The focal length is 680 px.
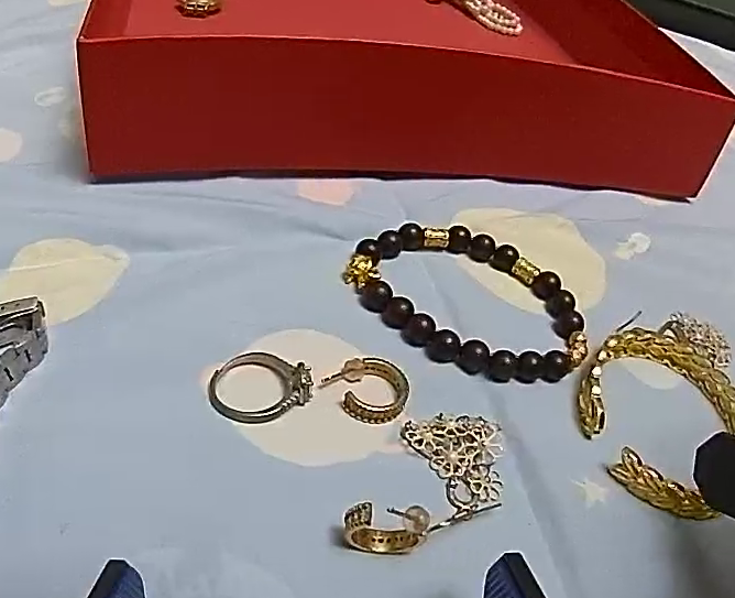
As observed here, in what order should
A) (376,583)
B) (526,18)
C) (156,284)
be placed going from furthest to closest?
(526,18)
(156,284)
(376,583)

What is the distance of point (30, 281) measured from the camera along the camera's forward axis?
0.174 meters

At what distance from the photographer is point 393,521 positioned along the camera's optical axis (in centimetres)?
14.2

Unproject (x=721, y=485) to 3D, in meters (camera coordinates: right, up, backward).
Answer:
(0.083, -0.040, -0.139)

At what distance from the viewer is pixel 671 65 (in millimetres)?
274

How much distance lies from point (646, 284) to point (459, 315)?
0.076 m

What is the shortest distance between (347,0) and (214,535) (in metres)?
0.317

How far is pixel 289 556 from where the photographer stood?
0.132 meters

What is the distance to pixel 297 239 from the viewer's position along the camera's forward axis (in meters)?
0.203

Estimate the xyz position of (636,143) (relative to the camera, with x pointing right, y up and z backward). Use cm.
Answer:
(10.1, 6.1, -24.0)

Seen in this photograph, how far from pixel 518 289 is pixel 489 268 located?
0.012 meters

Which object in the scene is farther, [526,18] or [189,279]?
[526,18]

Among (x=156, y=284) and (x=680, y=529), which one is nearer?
(x=680, y=529)

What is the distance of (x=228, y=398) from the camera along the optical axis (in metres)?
0.158

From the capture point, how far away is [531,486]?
15.5 centimetres

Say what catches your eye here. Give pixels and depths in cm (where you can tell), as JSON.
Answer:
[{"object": "silver ring", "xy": [259, 388]}, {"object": "gold bangle", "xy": [668, 411]}, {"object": "dark bead bracelet", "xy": [469, 303]}, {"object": "red box", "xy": [404, 115], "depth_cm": 21.6}]

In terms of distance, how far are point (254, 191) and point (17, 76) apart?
13.6 cm

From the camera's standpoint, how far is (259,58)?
0.191 meters
